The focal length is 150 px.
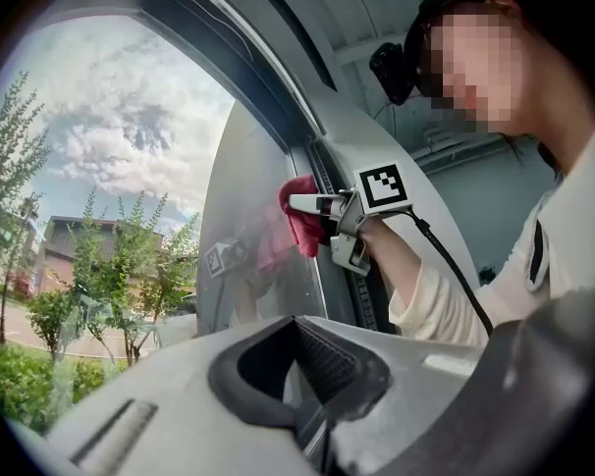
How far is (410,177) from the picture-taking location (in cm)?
34.6

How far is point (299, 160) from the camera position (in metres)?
0.46

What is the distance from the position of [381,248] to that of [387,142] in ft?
1.40

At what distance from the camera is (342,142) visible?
0.49 metres

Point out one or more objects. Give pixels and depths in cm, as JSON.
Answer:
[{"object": "cloth", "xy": [302, 215], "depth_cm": 25.6}]

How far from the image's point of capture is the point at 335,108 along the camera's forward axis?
57.6cm

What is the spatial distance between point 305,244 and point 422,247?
0.931 feet

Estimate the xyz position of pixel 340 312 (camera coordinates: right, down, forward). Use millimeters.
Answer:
(85, 146, 267)

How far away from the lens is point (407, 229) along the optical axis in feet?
1.05

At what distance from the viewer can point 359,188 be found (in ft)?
0.59

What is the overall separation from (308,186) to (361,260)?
153mm

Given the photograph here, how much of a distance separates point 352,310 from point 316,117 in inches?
23.84

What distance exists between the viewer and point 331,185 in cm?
37.8

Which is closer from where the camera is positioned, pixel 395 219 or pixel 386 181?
pixel 386 181

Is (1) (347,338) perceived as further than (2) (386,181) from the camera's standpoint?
No

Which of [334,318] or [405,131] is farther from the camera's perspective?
[405,131]

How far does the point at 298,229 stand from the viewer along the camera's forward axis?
0.26m

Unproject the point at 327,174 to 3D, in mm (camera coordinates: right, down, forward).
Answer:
(86, -182, 402)
